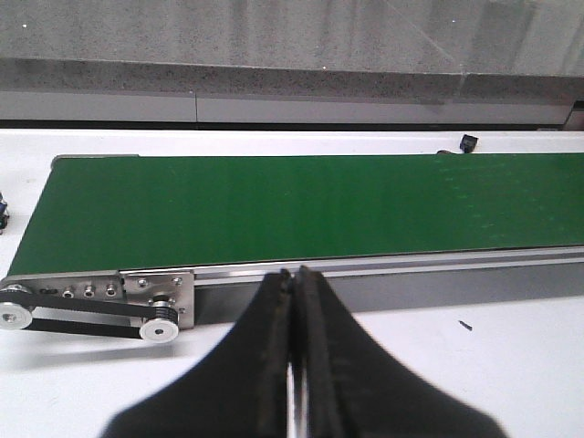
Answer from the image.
For the point at x=99, y=32 versus the point at x=102, y=182, closer to the camera is the point at x=102, y=182.
The depth of the point at x=417, y=224 is 0.404 m.
Of the point at x=95, y=266 and the point at x=484, y=318, the one in front from the camera's view is the point at x=95, y=266.
The distance from the camera to the point at x=400, y=168 is 0.475 m.
In camera coordinates, the point at x=84, y=360 has a depth of 0.345 m.
